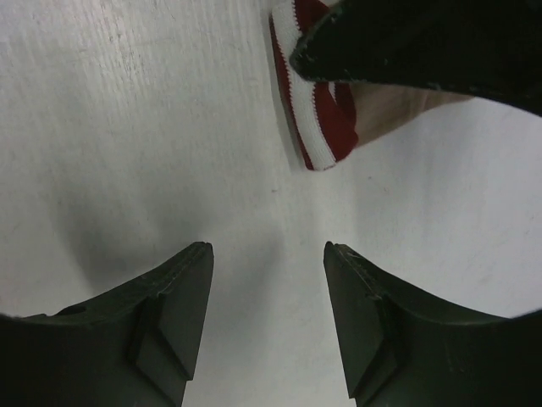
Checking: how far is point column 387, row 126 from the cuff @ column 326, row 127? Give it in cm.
6.0 cm
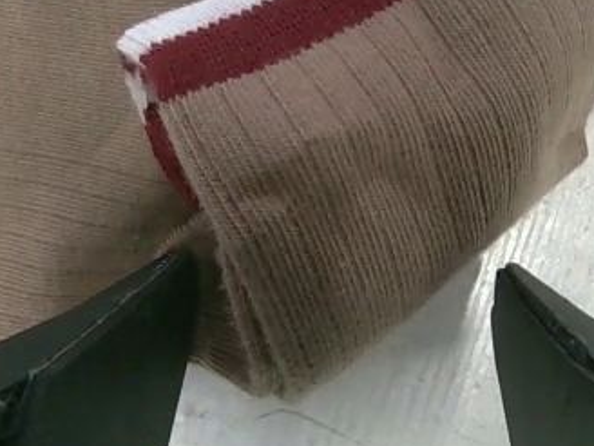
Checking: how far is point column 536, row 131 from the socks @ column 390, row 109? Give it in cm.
2.4 cm
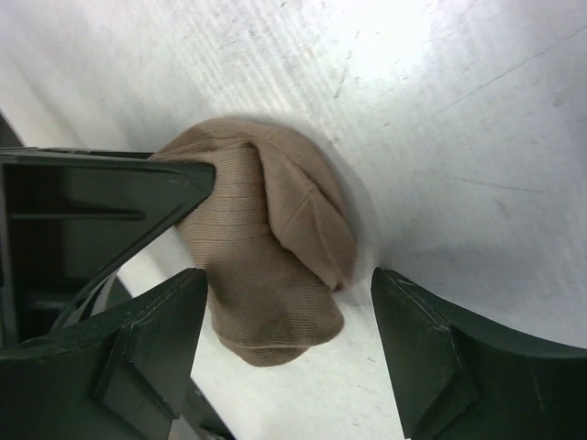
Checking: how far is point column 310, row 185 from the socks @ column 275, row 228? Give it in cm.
2.4 cm
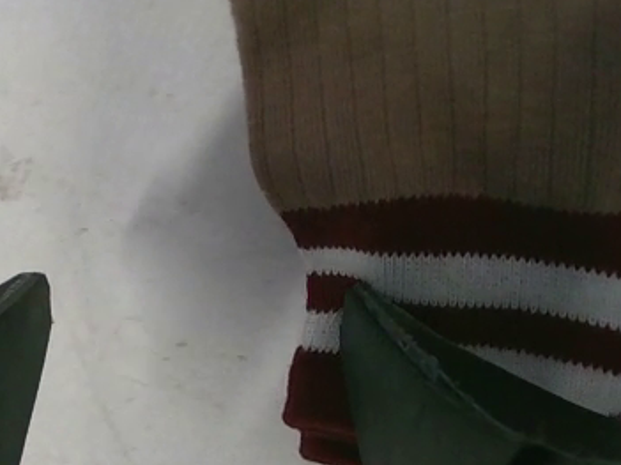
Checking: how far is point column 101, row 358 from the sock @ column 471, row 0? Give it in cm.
13.3 cm
